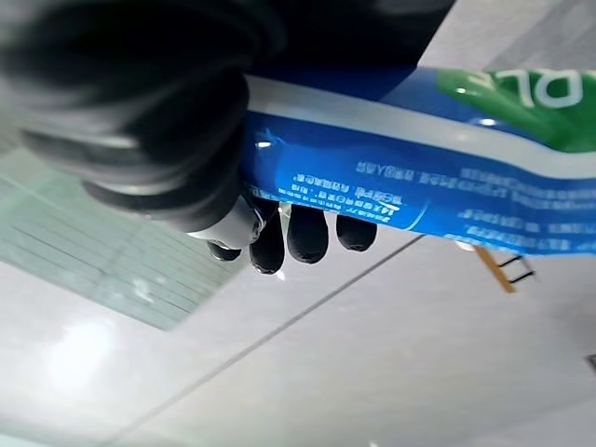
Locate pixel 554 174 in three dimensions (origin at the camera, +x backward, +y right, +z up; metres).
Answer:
(-0.066, 0.061, 0.014)

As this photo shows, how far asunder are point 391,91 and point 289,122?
0.03 m

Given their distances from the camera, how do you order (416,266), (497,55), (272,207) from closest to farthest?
1. (272,207)
2. (497,55)
3. (416,266)

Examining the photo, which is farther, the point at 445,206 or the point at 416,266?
the point at 416,266

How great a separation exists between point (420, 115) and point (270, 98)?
0.04 metres

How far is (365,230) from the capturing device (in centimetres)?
12.5

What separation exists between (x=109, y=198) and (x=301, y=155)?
0.152 ft

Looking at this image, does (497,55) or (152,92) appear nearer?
(152,92)

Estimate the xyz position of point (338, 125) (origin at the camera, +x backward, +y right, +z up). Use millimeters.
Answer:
(-72, 13, 28)

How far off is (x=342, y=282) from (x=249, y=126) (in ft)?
1.90

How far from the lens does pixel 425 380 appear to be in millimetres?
865

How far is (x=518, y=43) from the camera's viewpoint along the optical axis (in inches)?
14.65

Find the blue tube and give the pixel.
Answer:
(419,182)

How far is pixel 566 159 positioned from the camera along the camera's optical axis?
0.06 metres

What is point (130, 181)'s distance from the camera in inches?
2.19

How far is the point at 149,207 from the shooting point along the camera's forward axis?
0.07 metres

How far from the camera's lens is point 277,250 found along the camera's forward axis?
0.14m

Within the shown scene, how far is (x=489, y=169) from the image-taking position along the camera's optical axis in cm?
6.8
